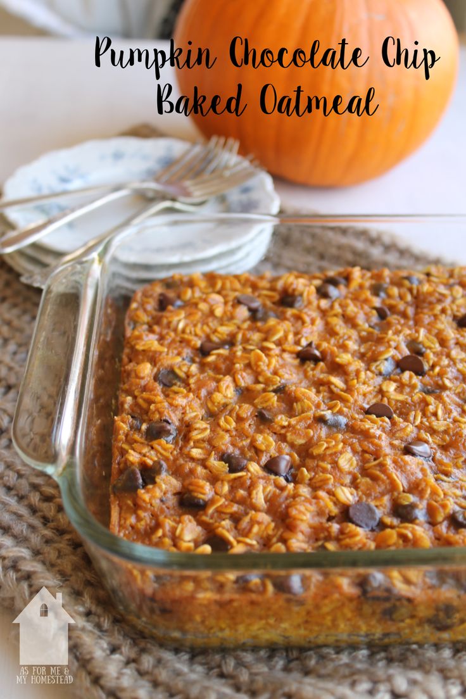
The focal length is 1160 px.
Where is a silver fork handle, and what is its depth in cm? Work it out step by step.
Pixel: (101, 240)
Opposite edges: (25, 283), (197, 205)
Span in the image = √((197 − 25)² + (283 − 205)²) = 189 px
Actual span ≈ 11.8 cm
Depth = focal length × actual span / span in the image = 1160 × 11.8 / 189 = 72.4 cm
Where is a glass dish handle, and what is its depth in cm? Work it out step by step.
Pixel: (56, 369)
Opposite edges: (37, 468), (76, 264)
Span in the image = √((76 − 37)² + (468 − 264)²) = 208 px
Actual span ≈ 10.8 cm
Depth = focal length × actual span / span in the image = 1160 × 10.8 / 208 = 60.2 cm
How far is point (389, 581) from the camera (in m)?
0.549
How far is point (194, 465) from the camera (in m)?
0.595
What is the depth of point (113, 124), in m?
0.954
